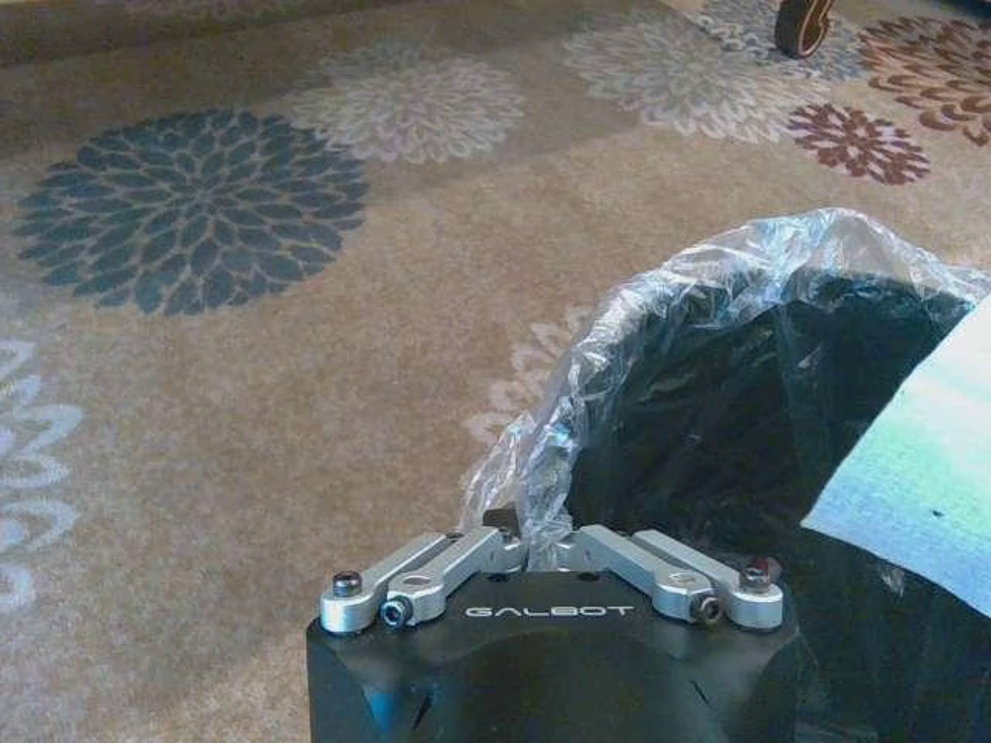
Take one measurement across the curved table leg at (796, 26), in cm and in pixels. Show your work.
Real span ≈ 9.8 cm
Edges: (775, 23), (828, 31)
Span in the image = sqrt((828 - 775)^2 + (31 - 23)^2) = 54 px
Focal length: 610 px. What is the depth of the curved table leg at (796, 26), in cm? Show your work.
Depth = focal length * real span / span in the image = 610 * 9.8 / 54 = 110.7 cm
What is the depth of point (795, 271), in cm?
20.4
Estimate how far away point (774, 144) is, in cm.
91.1
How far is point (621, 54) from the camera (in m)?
1.040
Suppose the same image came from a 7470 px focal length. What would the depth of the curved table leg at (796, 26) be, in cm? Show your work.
Depth = focal length * real span / span in the image = 7470 * 9.8 / 54 = 1355.7 cm
